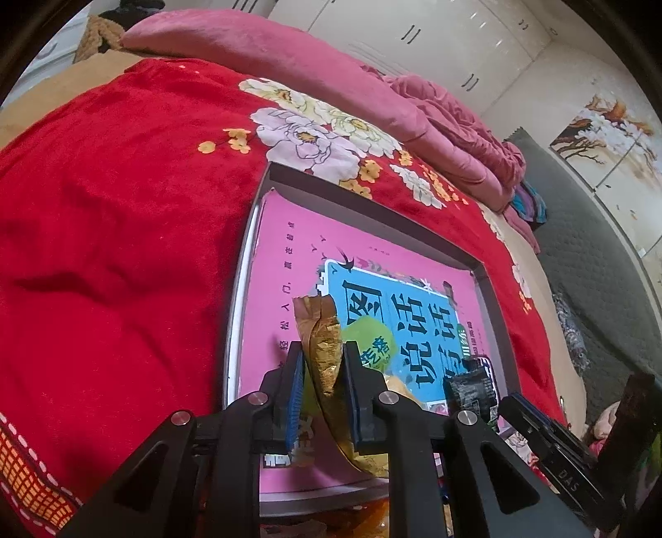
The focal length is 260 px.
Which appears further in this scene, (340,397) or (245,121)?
(245,121)

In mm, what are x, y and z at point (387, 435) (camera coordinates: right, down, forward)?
(18, 45, 65)

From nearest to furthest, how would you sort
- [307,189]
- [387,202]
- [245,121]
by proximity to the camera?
[307,189] < [245,121] < [387,202]

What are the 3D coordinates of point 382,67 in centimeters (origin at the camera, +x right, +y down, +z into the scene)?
(52.9, -201.1, 169.3)

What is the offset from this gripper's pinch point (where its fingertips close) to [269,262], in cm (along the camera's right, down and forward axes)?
(-3.8, -5.0, 4.0)

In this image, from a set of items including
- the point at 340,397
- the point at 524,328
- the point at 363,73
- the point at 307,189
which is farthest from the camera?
the point at 363,73

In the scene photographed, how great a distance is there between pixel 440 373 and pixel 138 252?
0.249 meters

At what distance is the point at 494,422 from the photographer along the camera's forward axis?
0.168 metres

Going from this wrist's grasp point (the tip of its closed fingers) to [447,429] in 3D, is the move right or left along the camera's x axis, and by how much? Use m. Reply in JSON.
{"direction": "right", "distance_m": 0.038}

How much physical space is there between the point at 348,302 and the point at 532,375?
0.396 m

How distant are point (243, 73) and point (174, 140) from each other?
0.321m

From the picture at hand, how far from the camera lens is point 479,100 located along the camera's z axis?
6.012 feet

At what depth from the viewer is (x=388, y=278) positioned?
0.229m

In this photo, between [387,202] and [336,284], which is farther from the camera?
[387,202]

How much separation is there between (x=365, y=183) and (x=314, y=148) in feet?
0.252

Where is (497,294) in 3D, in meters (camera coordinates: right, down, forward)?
(0.272, 0.016, 0.339)

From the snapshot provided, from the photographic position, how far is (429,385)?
18.8 cm

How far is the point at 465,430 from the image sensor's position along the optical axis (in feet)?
0.189

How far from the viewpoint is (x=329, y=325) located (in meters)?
0.105

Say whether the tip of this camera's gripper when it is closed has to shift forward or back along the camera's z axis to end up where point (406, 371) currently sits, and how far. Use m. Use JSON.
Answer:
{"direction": "forward", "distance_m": 0.054}

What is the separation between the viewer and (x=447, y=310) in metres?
0.257

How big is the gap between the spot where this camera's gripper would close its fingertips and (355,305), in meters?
0.069

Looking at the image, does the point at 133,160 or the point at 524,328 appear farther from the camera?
the point at 524,328

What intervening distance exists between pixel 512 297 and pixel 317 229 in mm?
393

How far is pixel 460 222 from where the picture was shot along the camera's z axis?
37.5cm

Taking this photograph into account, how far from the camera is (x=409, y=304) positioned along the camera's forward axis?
0.736 ft

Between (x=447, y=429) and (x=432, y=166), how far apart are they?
699 mm
